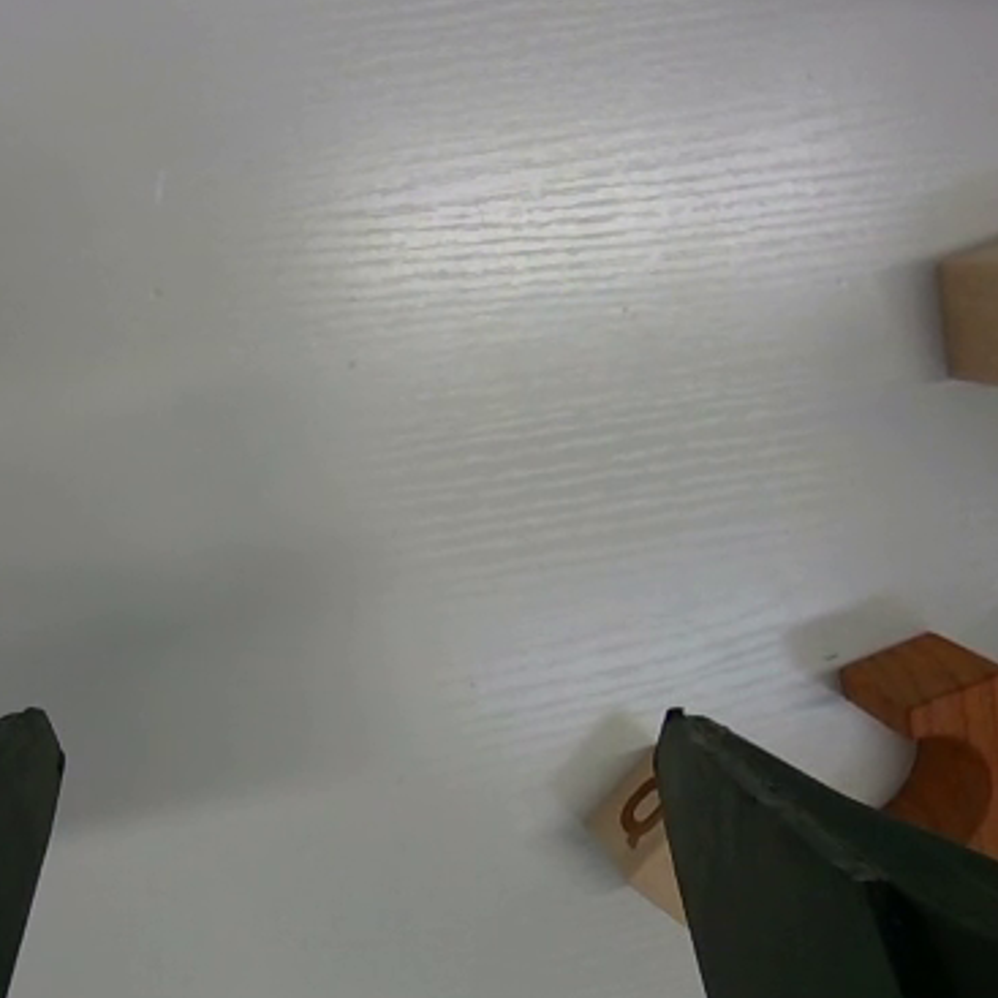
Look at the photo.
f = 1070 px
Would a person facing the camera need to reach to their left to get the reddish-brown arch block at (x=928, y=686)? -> Yes.
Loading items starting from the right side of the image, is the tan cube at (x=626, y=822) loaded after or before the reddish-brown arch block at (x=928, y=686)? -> After.
